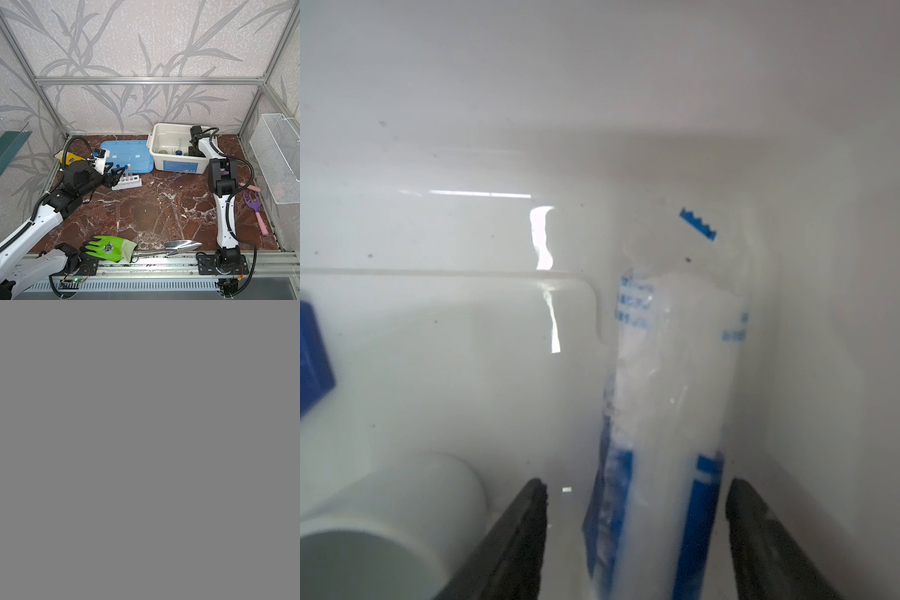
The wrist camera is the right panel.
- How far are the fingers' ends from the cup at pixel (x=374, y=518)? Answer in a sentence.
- The cup at pixel (x=374, y=518) lies roughly 0.06 meters from the fingertips.
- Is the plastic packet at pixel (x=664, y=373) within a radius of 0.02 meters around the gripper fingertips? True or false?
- False.
